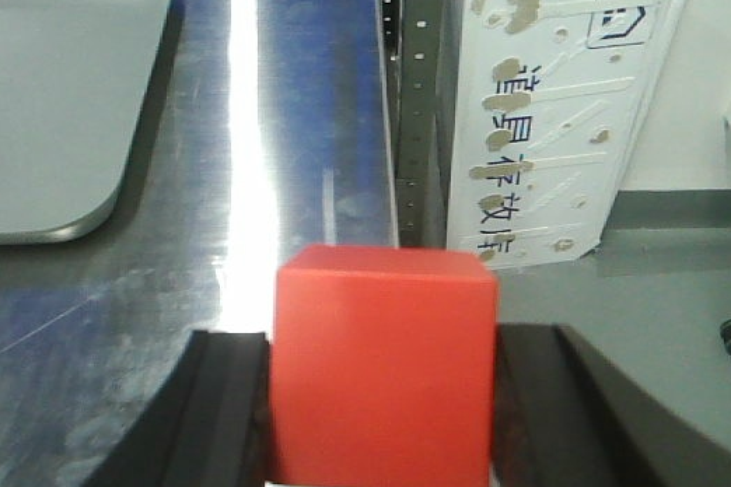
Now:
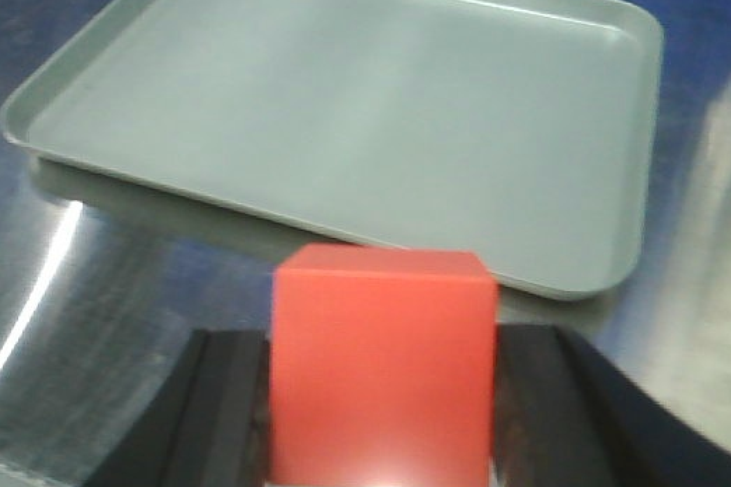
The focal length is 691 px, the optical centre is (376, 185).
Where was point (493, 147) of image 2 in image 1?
[17, 117]
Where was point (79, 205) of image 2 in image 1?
out of view
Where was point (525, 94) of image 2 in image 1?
[54, 62]
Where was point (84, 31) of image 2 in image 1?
out of view
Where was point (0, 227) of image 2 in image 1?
out of view
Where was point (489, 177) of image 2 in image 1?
[11, 144]
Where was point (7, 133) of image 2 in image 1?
out of view
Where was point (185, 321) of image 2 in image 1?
out of view
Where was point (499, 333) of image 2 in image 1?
on the gripper
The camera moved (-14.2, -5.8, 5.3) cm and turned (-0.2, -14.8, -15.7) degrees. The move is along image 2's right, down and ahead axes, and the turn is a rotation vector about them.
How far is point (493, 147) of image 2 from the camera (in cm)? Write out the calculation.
Same point in image 1: (17, 117)
Lens distortion: small
Corrected for the turn = (17, 117) rotated by (0.2, 14.8, 15.7) degrees = (247, 57)
Shift in x = 247 - 493 = -246 px
Pixels from centre = 247 - 376 = -129 px
Depth = (focal length · move right - pixels from centre · move ahead) / shift = (691 · (-14.2) - (-129) · 5.3) / (-246) = (-9812.2 - (-683.7)) / (-246) = -9128.5 / (-246) = 37.1 cm
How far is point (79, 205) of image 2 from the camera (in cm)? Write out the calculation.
Same point in image 1: out of view, so can't triangulate
Estimated depth ≈ 36.7 cm
